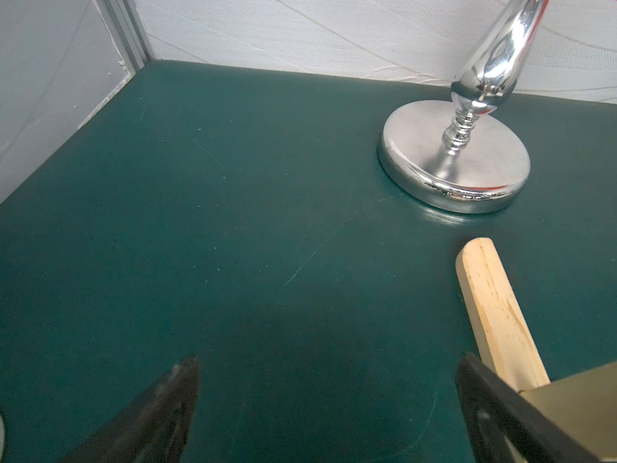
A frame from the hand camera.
### Relative to the hand, does the chrome stand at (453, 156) fall on the left or right?
right

### The chrome stand: still ahead of the fingertips after they advance 0.1 m in the direction they face?
yes

### Up or down in the image to point at the chrome stand?
up

